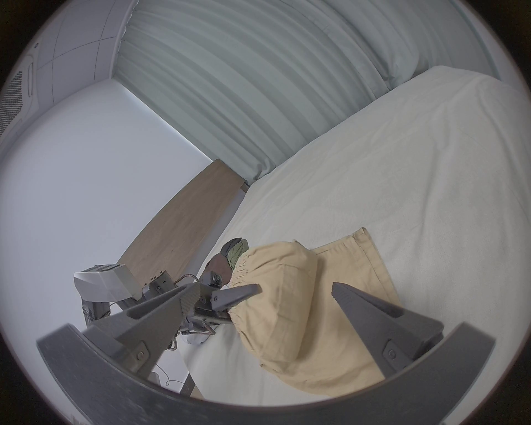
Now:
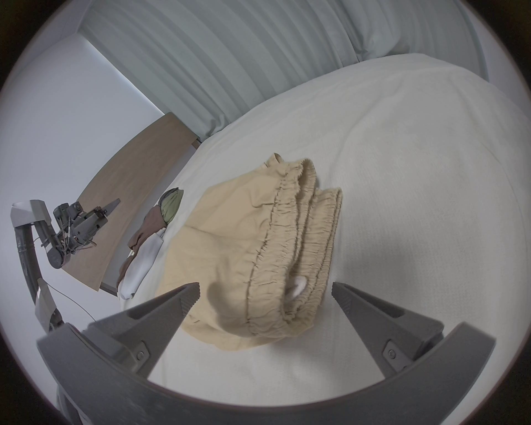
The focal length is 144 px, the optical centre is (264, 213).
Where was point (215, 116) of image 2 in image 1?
[260, 160]
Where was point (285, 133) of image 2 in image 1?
[357, 195]
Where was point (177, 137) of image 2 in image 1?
[227, 182]
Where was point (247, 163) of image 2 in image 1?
[324, 226]
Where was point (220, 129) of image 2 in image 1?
[266, 173]
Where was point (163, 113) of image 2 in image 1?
[211, 160]
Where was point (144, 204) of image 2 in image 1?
[201, 247]
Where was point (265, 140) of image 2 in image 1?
[335, 199]
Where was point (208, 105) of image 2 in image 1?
[254, 151]
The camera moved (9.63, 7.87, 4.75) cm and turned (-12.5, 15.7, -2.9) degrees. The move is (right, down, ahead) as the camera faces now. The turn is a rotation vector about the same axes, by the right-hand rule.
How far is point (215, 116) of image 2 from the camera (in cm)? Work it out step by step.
Same point in image 1: (260, 160)
Lens distortion: too large to triangulate
Depth ~ 109.1 cm
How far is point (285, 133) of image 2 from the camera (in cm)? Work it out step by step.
Same point in image 1: (357, 195)
Lens distortion: too large to triangulate
Depth ~ 32.1 cm
